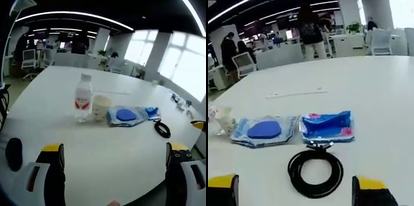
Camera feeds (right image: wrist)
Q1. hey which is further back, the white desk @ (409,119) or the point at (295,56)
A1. the point at (295,56)

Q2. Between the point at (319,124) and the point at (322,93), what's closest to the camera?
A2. the point at (319,124)

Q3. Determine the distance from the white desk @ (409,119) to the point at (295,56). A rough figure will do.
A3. around 111cm

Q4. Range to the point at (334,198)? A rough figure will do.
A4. around 21cm

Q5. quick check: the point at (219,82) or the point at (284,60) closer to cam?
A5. the point at (284,60)

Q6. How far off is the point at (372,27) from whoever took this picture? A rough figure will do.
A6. around 254cm

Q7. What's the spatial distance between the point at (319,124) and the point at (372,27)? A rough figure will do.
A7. around 304cm

